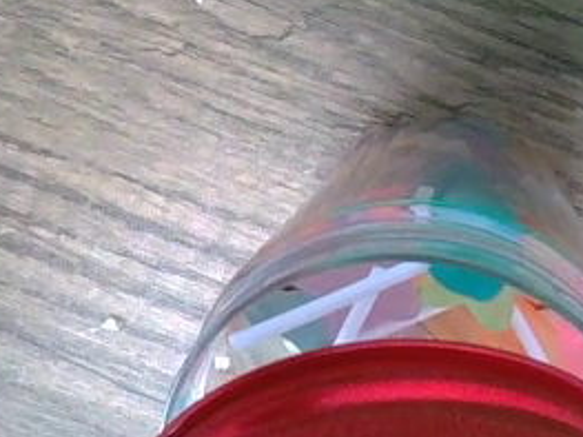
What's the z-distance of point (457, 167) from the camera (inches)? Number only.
6.2
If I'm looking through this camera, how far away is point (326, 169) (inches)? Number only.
8.5
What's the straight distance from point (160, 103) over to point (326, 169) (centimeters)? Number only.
4.4
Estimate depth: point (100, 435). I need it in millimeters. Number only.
247
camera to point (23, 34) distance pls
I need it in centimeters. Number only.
22.5
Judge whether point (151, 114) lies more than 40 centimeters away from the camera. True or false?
false
